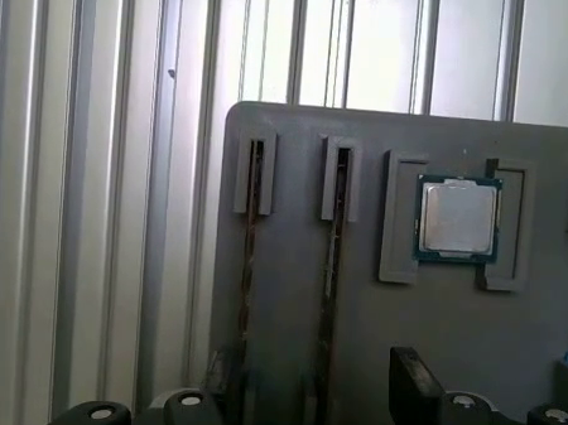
1. 2 cm: is the processor chip wider than that? Return a boolean.
true
2. i need the depth for the processor chip
I need it in cm.
21.0 cm
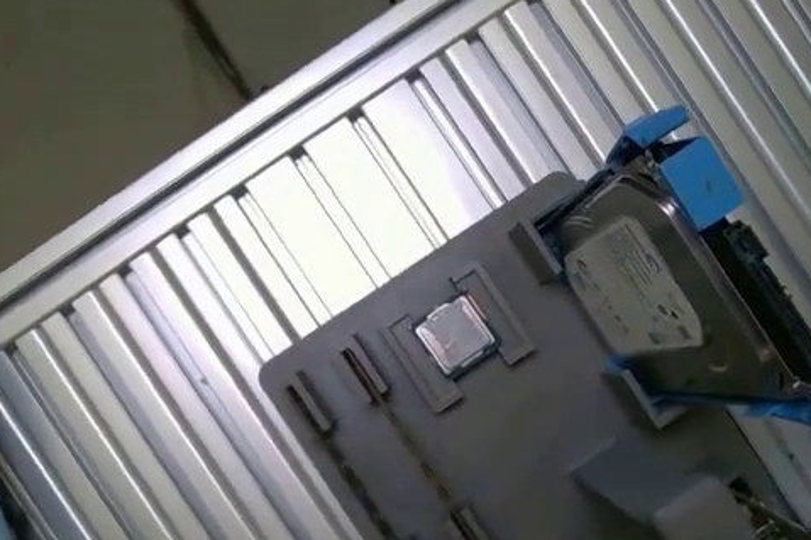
3. 8 cm: is the square processor chip wider than that? Return a boolean.
false
4. i need the depth for the square processor chip
I need it in cm.
35.6 cm
